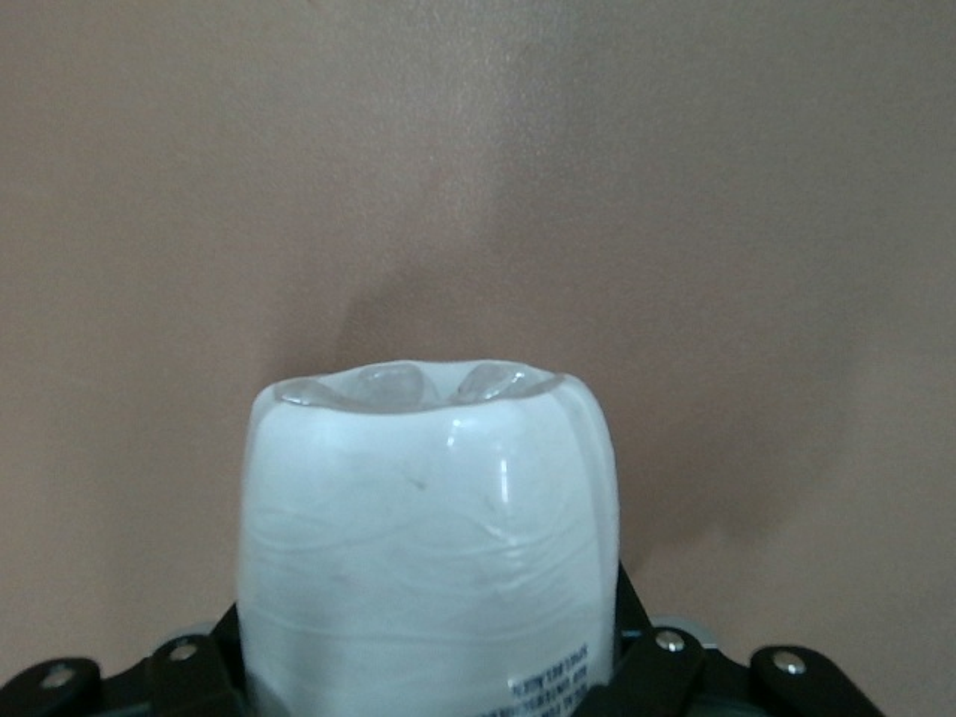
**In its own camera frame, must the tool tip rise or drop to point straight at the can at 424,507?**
up

